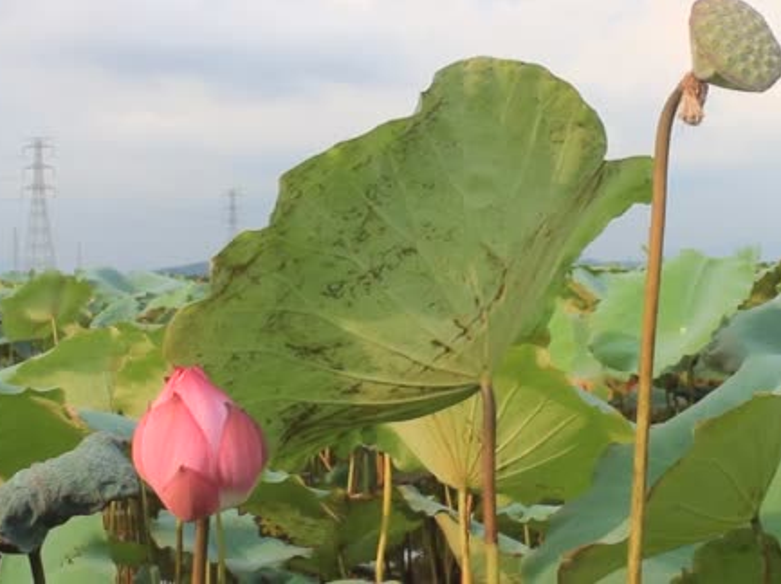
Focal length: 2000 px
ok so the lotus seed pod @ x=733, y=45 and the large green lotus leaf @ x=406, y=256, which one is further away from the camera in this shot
The large green lotus leaf
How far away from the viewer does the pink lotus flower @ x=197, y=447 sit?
Approx. 1.53 m
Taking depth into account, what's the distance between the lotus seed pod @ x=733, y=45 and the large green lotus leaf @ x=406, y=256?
Approx. 0.37 m
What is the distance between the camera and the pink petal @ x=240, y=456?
Approx. 1.55 m
